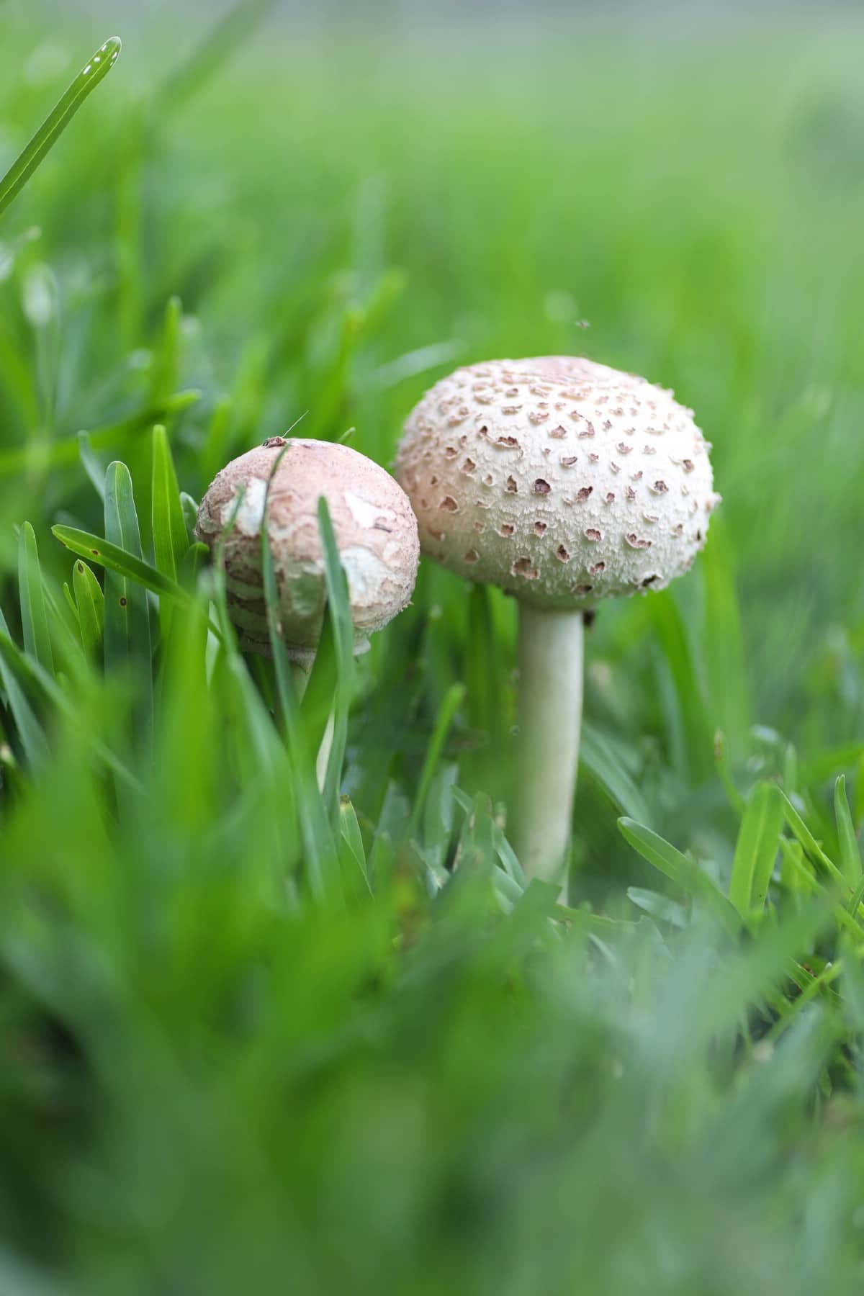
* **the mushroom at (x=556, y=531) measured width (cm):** 5.4
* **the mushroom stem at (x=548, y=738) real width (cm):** 1.2
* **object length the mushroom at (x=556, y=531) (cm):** 9.9
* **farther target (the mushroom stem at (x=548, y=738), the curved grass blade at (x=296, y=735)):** mushroom stem
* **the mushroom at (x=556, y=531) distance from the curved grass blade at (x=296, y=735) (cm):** 6.8
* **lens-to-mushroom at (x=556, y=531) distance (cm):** 28.0
